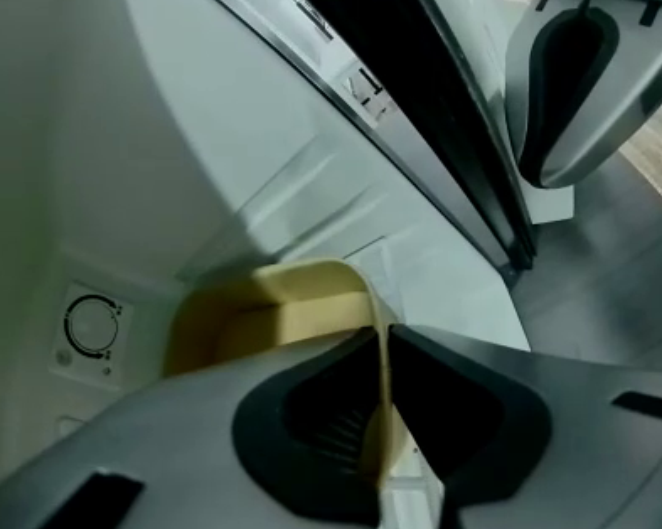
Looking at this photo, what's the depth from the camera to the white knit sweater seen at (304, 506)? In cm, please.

No white knit sweater in this image.

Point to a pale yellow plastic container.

(266, 315)

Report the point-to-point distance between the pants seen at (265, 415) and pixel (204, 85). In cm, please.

Not in this picture.

